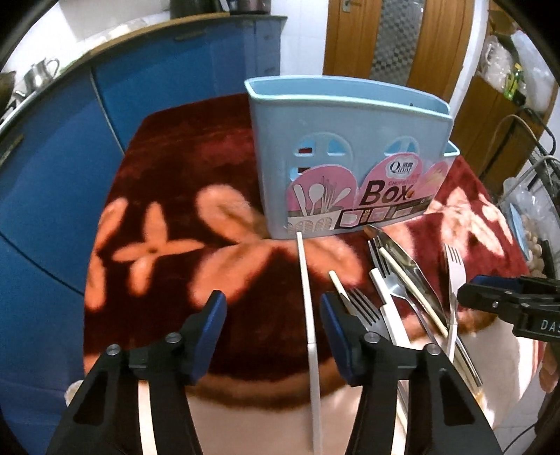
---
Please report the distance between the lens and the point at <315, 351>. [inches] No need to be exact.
5
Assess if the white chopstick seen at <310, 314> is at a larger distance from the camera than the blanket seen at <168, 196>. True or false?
false
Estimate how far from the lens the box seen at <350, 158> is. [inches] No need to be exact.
5
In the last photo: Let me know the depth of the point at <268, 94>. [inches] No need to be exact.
5
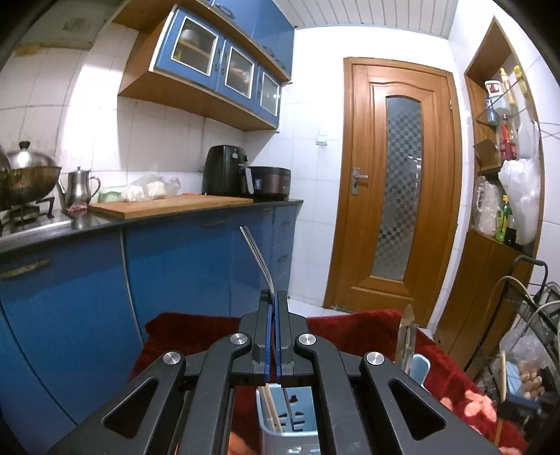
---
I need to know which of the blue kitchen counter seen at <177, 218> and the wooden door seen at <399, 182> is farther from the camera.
wooden door
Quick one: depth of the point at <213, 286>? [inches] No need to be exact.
32
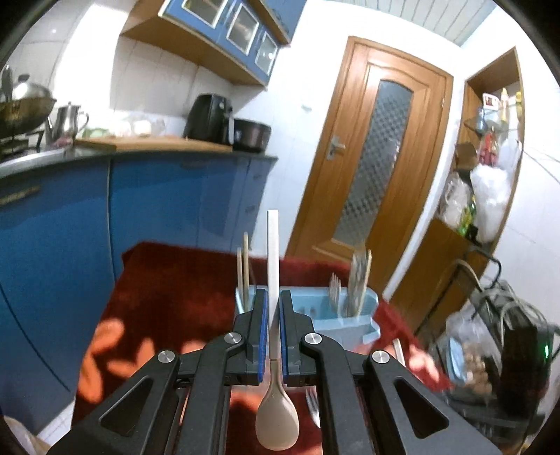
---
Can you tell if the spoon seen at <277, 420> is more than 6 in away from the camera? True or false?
false
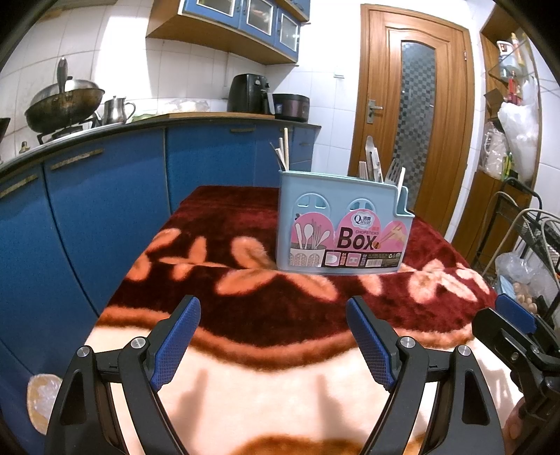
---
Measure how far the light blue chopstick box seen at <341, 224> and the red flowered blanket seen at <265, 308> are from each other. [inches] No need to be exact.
5
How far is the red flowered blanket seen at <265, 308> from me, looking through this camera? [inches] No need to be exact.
8
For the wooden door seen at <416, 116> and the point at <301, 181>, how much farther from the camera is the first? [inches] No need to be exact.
33
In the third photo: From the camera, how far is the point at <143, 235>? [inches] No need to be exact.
25
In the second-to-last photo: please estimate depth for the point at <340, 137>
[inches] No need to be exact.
52
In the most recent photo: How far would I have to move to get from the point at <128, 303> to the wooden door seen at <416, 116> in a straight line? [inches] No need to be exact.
67
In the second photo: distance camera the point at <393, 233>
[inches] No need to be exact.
51
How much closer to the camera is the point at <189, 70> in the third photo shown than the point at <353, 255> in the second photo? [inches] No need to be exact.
19
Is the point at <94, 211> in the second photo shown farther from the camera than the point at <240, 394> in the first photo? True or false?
true
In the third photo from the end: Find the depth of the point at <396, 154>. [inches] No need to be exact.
47
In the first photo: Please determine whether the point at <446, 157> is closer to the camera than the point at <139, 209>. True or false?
true
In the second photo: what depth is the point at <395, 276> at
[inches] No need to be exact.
53
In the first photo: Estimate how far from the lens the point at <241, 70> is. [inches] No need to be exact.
31
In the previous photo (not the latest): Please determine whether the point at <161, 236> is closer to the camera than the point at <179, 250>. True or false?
false
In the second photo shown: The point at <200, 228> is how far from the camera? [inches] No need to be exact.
28
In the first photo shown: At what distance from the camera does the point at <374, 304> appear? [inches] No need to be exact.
6
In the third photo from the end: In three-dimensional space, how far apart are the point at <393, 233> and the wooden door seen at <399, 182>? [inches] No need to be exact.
14
